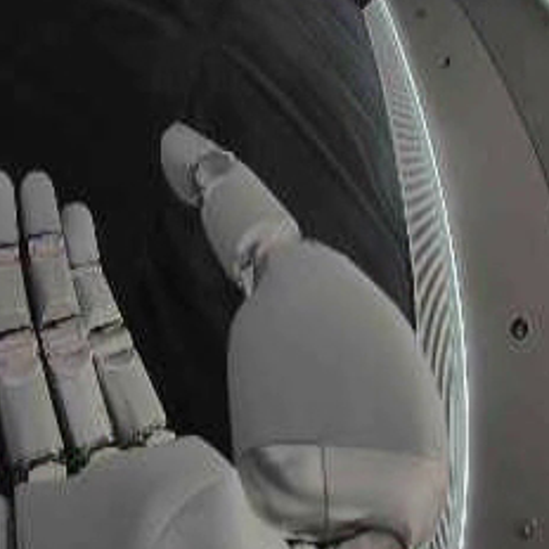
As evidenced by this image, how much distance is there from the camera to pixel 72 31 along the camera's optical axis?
1.695ft

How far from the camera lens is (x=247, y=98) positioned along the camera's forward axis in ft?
3.27

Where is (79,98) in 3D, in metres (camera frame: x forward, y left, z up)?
(0.516, 0.375, 0.289)

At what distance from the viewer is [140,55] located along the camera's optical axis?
66.7cm

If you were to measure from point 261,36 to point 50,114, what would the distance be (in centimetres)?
96.8

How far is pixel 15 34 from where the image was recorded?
406 mm

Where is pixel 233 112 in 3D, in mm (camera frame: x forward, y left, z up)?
(920, 111, 392)

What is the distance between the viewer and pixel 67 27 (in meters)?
0.51

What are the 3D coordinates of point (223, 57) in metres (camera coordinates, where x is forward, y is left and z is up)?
(0.940, 0.138, 0.560)

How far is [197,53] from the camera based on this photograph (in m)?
0.84

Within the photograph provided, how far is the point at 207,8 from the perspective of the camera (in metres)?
0.93

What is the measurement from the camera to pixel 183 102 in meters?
0.76

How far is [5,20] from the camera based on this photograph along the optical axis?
1.276 ft

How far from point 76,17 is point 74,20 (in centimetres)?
1.1
